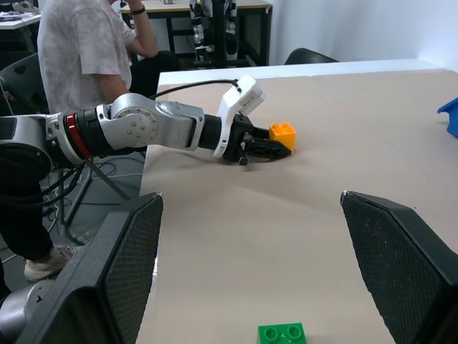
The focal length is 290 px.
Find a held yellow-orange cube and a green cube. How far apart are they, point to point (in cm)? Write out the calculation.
Held yellow-orange cube: pixel (282, 134), depth ≈ 40.9 cm
Green cube: pixel (282, 334), depth ≈ 19.0 cm
Difference across the image ≈ 16.8 cm
Depth difference = 40.9 - 19.0 = 21.9 cm
Distance = √(difference across the image² + depth difference²) = √(16.8² + 21.9²) = 27.6 cm
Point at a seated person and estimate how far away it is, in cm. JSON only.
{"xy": [86, 44], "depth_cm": 88.5}
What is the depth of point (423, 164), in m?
0.407
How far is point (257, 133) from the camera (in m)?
0.416
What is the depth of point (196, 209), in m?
0.342
